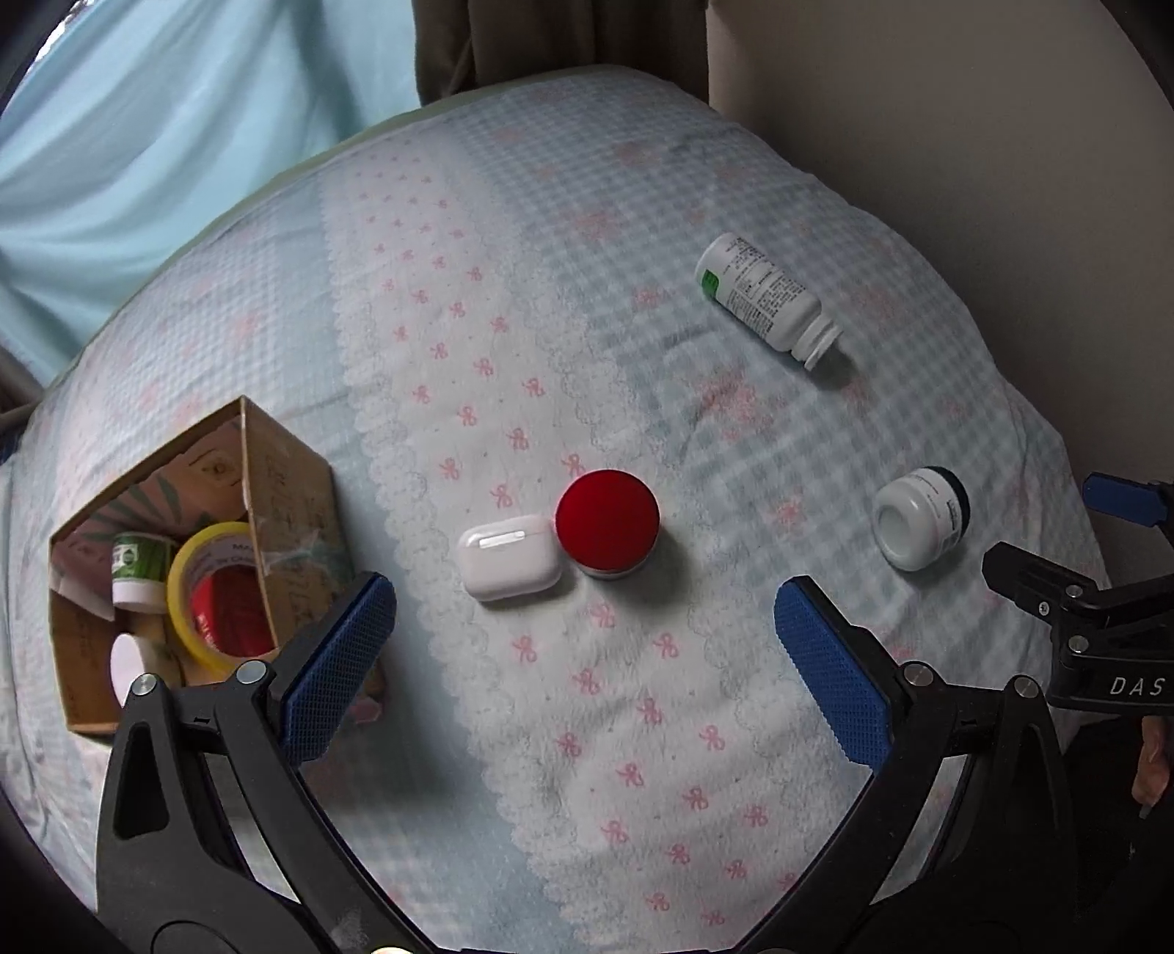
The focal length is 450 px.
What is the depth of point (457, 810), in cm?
19.0
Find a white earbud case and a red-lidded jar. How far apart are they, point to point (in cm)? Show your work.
White earbud case: at (509, 563), depth ≈ 23.8 cm
Red-lidded jar: at (608, 523), depth ≈ 22.3 cm
Gap in the image plane ≈ 5.9 cm
Depth gap = 23.8 − 22.3 = 1.5 cm
Total distance = √(gap in the image plane² + depth gap²) = √(5.9² + 1.5²) = 6.1 cm
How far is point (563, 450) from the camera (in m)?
0.280
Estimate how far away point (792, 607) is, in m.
0.103
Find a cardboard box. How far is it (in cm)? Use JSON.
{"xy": [287, 514], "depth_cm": 20.4}
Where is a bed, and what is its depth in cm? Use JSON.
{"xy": [660, 734], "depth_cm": 20.6}
